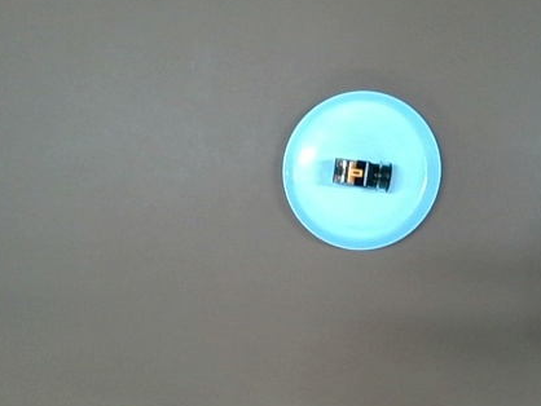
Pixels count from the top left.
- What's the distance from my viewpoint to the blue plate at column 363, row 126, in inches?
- 23.4 inches
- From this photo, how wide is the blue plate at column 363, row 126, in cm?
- 18.6 centimetres
